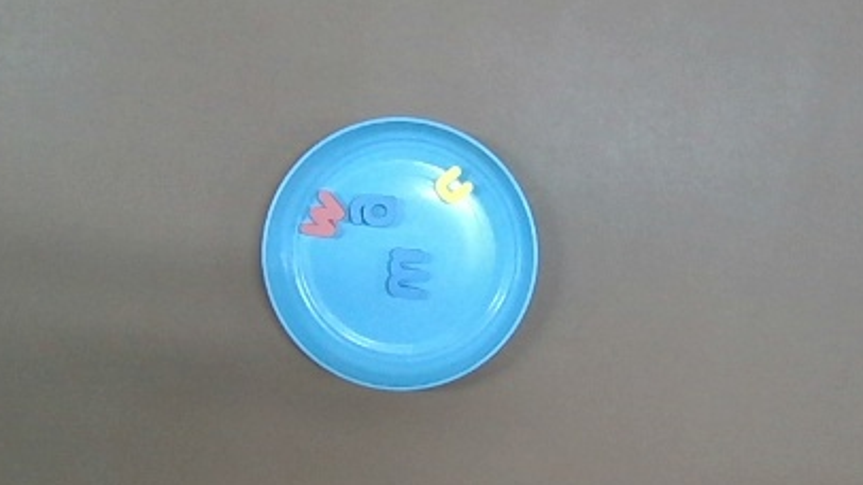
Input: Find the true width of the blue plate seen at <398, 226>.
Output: ~20 centimeters
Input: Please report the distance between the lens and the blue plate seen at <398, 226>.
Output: ~61 centimeters
